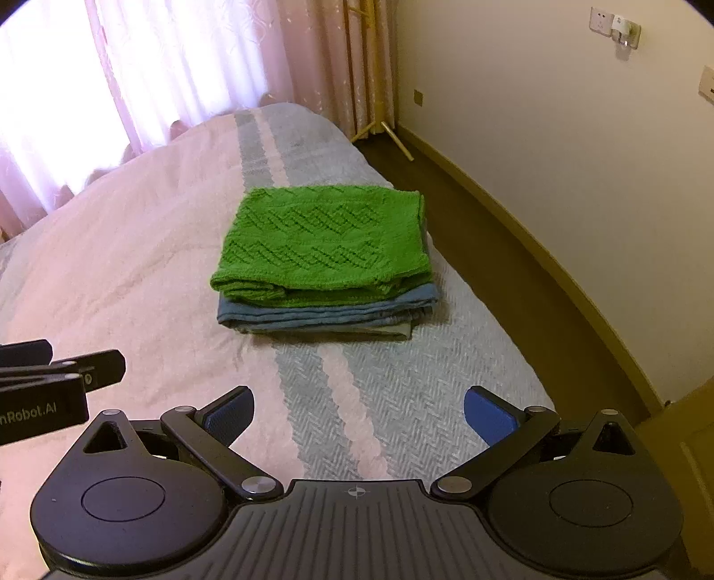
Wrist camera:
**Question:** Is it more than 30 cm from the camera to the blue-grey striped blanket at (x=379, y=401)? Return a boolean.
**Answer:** true

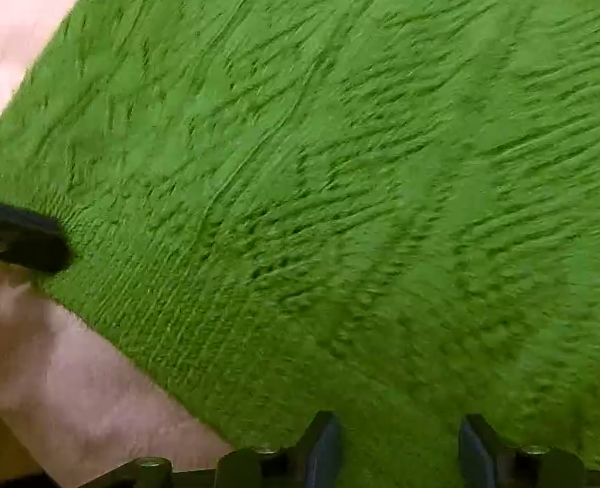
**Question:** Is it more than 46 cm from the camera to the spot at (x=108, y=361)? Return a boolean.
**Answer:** false

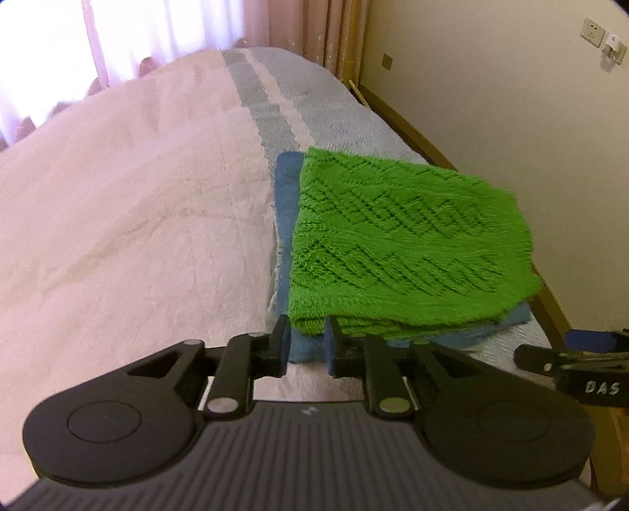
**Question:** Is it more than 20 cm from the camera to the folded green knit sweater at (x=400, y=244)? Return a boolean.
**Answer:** true

